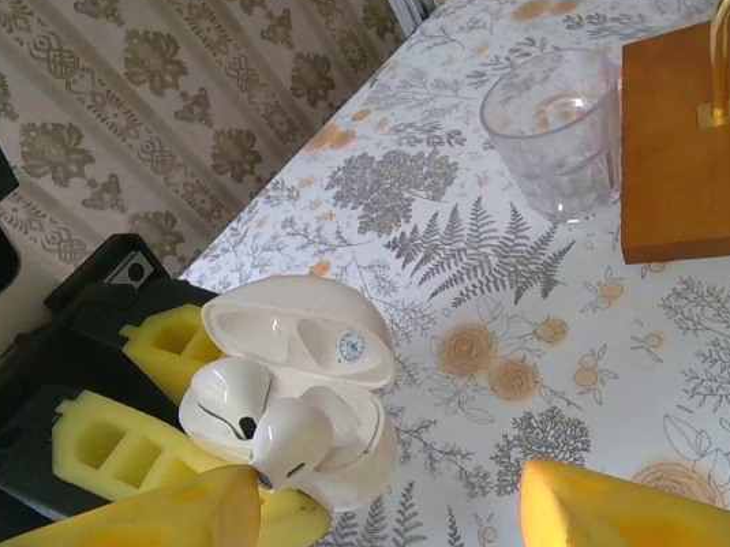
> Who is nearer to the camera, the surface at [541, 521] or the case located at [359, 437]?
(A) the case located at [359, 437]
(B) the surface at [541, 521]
B
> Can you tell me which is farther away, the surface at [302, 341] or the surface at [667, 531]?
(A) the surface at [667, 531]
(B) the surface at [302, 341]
B
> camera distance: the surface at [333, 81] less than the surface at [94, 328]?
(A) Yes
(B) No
B
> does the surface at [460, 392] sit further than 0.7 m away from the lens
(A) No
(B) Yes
A
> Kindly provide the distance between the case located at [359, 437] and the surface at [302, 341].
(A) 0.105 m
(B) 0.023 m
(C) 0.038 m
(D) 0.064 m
B
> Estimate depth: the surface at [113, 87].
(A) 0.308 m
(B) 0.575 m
B
